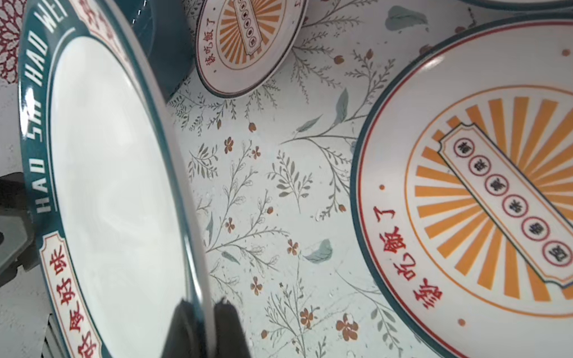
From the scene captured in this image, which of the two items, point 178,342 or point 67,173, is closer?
point 178,342

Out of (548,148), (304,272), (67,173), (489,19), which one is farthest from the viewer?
(304,272)

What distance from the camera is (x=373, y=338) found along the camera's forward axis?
0.952 feet

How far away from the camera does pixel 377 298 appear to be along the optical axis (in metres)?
0.291

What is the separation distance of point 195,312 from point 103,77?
0.096 m

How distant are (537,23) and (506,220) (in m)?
0.101

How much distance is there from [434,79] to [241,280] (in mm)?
236

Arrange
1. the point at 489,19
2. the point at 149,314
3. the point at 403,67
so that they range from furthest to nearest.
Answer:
the point at 403,67, the point at 489,19, the point at 149,314

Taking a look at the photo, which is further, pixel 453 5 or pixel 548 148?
pixel 453 5

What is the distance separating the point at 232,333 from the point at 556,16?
0.228 meters

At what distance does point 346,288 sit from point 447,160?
0.112 meters

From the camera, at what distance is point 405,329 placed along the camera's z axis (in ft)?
0.910

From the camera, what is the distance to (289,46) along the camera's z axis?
1.112 feet

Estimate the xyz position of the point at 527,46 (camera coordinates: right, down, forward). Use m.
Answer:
(0.129, -0.070, 0.231)

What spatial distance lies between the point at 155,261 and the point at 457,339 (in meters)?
0.178

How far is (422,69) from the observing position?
0.263m

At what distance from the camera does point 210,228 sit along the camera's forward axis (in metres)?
0.416

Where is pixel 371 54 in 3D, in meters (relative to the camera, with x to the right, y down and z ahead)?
(0.064, -0.093, 0.306)

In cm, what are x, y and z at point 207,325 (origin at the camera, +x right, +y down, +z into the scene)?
(-1.7, 2.8, 8.1)

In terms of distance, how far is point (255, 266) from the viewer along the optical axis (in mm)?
367

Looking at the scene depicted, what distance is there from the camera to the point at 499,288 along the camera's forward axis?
0.241 m

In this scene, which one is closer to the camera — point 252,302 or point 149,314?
point 149,314

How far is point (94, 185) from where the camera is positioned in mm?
166
